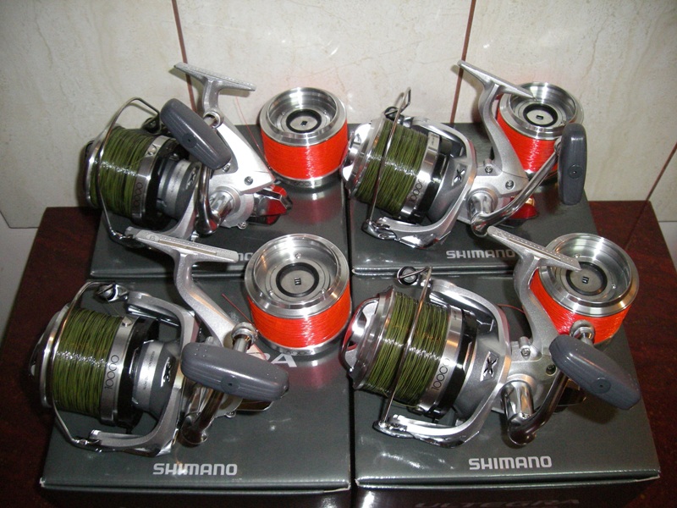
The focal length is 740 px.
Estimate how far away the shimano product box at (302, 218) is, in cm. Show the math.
Opposite edges: (91, 257), (345, 216)
Physical size ≈ 23.5 cm
Apparent size = √((345 - 91)² + (257 - 216)²) = 257 px
Depth = focal length · physical size / apparent size = 740 · 23.5 / 257 = 67.7 cm
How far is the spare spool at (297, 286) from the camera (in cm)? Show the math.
Opposite edges: (296, 233), (296, 354)
Physical size ≈ 8.7 cm
Apparent size = 354 - 233 = 121 px
Depth = focal length · physical size / apparent size = 740 · 8.7 / 121 = 53.2 cm
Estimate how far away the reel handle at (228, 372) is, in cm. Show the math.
Opposite edges: (181, 356), (287, 389)
Physical size ≈ 5.7 cm
Apparent size = √((287 - 181)² + (389 - 356)²) = 111 px
Depth = focal length · physical size / apparent size = 740 · 5.7 / 111 = 38.0 cm
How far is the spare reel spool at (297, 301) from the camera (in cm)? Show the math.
Opposite edges: (295, 233), (295, 354)
Physical size ≈ 8.7 cm
Apparent size = 354 - 233 = 121 px
Depth = focal length · physical size / apparent size = 740 · 8.7 / 121 = 53.2 cm
